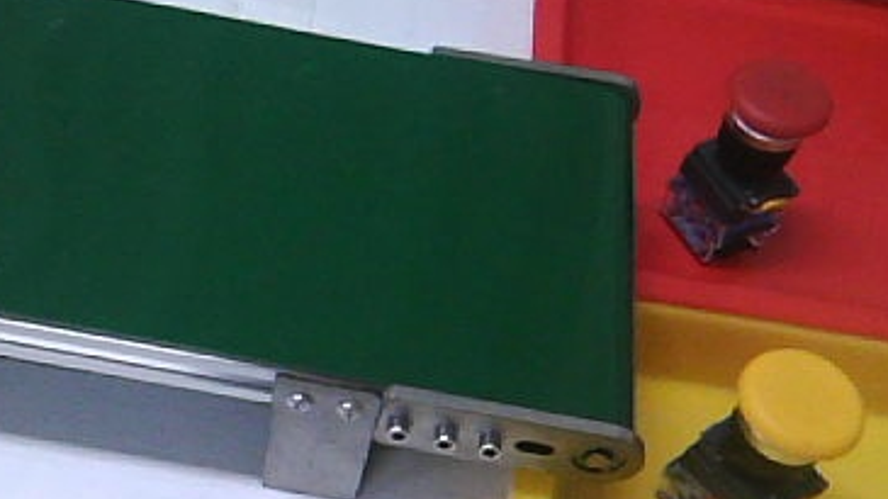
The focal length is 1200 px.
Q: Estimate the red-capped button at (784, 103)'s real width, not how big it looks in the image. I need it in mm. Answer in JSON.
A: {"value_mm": 36}
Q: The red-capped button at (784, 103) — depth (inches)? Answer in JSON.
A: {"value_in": 17.0}
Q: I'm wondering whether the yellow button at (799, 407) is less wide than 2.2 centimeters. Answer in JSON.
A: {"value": false}
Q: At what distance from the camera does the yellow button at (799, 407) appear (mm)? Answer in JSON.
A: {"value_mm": 359}
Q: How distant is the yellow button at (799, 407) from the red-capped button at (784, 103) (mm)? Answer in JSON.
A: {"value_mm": 131}
